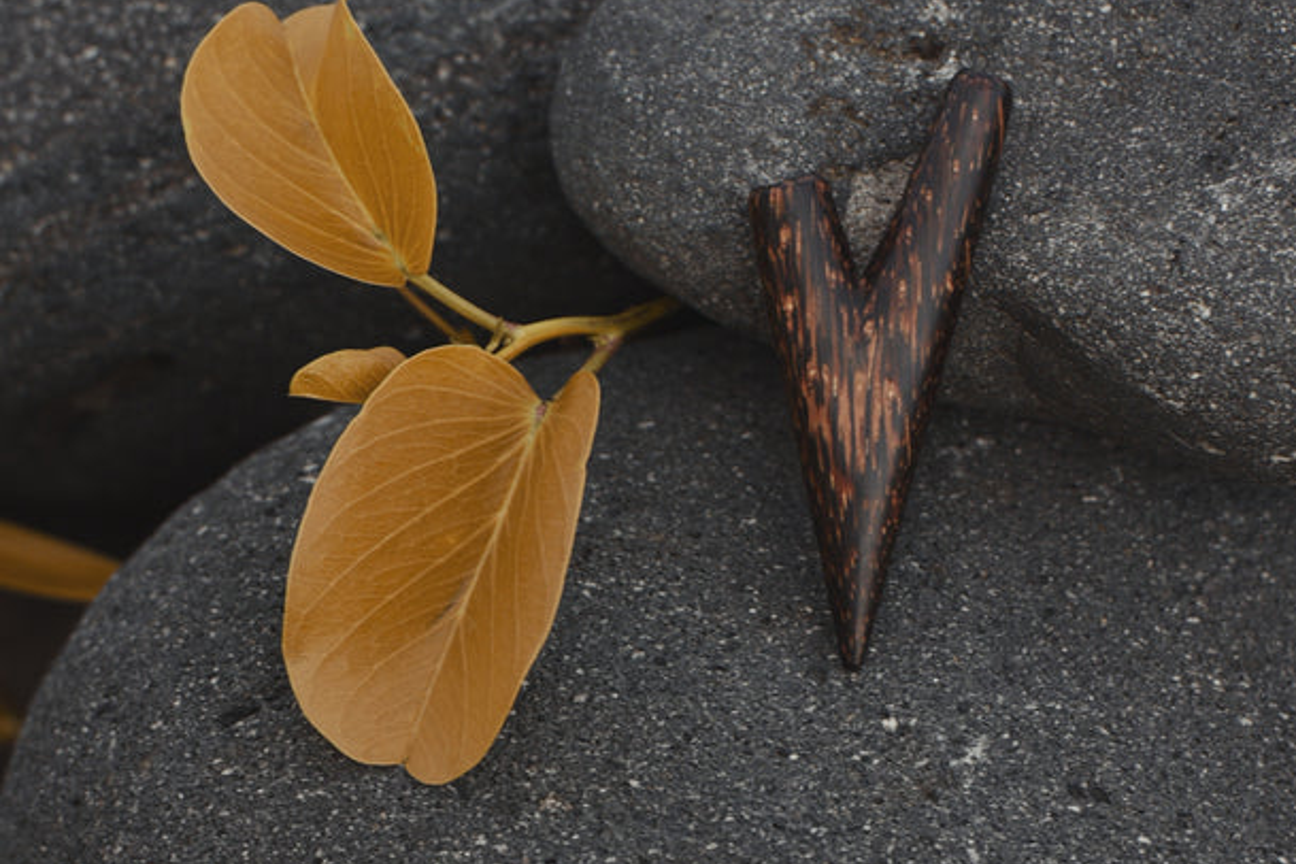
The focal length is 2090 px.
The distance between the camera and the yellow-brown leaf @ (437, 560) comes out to 0.302 meters.
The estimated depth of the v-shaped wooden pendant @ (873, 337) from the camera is 0.317 meters.
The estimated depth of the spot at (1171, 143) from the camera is 0.325 meters.
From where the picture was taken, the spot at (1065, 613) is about 0.330 meters away.
